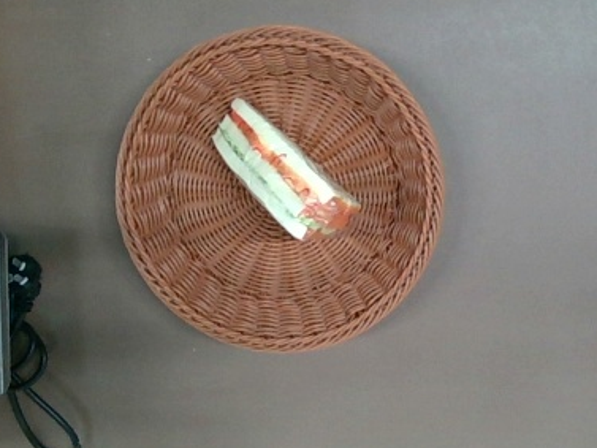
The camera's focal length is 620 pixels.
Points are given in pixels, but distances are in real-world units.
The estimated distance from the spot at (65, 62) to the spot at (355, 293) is 13.8 inches.
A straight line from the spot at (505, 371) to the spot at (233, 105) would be 15.4 inches long.
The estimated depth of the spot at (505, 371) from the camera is 25.1 inches.
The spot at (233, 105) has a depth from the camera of 22.8 inches.
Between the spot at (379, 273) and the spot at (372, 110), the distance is 6.1 inches.
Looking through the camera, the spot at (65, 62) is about 23.6 inches away.
